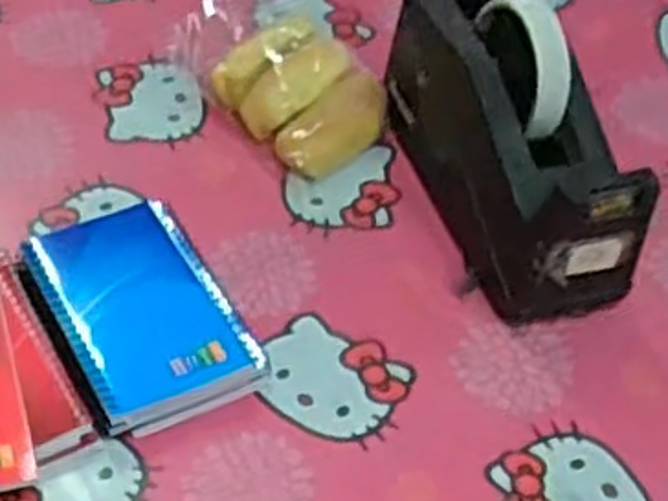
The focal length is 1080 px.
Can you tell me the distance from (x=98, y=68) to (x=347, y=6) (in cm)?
19.6

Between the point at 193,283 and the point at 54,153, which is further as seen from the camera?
the point at 54,153

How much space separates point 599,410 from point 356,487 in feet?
0.479

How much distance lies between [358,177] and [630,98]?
0.227 m

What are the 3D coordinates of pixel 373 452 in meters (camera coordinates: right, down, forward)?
(0.021, 0.105, 0.565)

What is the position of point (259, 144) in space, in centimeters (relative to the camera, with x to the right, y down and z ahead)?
(-4.8, -6.8, 70.4)

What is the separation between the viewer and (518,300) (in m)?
0.623

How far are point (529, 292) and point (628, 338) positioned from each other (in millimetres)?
68

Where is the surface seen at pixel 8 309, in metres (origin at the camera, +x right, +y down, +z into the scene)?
(-0.175, 0.031, 0.565)

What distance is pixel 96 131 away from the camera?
27.39 inches

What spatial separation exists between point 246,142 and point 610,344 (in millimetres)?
254

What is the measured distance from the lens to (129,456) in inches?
21.07

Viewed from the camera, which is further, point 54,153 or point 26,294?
point 54,153

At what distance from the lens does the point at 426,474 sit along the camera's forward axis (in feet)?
1.836

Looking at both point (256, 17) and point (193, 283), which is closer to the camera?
point (193, 283)

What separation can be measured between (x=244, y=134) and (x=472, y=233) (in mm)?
162

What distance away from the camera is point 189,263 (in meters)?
0.599

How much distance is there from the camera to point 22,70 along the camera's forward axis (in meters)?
0.726

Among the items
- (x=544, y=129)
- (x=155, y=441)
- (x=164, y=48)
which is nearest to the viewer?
(x=155, y=441)

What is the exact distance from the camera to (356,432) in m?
0.570

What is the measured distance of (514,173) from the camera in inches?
24.16

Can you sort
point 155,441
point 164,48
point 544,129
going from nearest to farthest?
point 155,441
point 544,129
point 164,48

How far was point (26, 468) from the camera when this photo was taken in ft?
1.670
